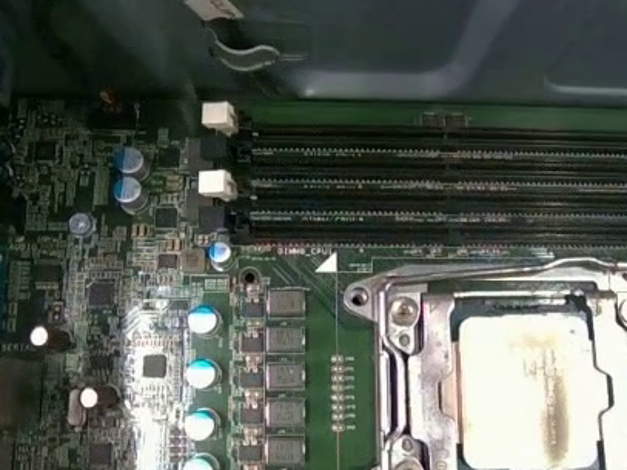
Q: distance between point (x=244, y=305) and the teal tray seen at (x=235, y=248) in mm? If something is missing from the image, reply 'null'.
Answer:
null
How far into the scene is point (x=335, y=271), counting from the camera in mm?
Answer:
185 millimeters.
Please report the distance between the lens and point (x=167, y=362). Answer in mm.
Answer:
178 millimeters.
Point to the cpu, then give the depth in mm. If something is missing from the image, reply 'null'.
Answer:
(x=527, y=392), 169 millimeters
